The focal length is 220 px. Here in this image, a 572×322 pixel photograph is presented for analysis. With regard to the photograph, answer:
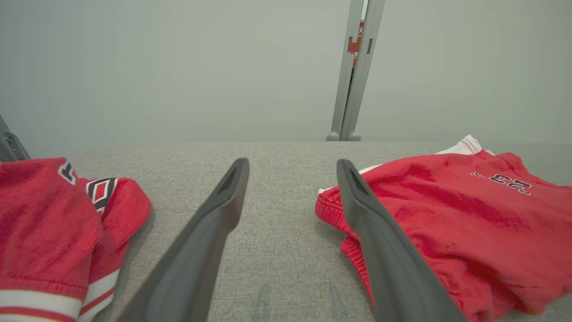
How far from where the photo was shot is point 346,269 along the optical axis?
0.549ft

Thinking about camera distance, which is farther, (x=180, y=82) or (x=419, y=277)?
(x=180, y=82)

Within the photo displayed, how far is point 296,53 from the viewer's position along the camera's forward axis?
536 mm

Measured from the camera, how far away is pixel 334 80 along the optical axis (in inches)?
22.70

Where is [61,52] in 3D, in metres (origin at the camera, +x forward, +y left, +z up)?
(0.502, 0.541, 0.246)

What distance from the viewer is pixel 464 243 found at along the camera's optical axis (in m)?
0.13

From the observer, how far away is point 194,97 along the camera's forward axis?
1.904 feet

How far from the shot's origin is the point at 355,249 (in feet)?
0.52

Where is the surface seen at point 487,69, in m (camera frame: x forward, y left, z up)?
(0.577, -0.556, 0.233)

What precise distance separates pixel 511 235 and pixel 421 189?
0.250ft

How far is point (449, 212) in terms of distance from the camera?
0.18 metres

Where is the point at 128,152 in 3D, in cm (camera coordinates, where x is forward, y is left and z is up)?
(31.7, 23.0, 0.3)

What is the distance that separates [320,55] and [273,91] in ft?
0.48

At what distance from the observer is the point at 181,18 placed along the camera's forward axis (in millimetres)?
484

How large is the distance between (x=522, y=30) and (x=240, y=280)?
0.85 m

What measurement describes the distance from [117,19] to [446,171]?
684 millimetres

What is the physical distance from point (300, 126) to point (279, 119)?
66mm

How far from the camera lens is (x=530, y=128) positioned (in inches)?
26.96

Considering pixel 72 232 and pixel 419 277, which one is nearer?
pixel 419 277

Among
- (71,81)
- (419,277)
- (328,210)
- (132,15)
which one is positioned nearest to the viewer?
(419,277)

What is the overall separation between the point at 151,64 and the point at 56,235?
53.2 centimetres

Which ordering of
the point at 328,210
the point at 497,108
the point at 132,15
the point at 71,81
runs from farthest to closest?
the point at 497,108
the point at 71,81
the point at 132,15
the point at 328,210

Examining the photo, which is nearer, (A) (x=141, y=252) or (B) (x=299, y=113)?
(A) (x=141, y=252)
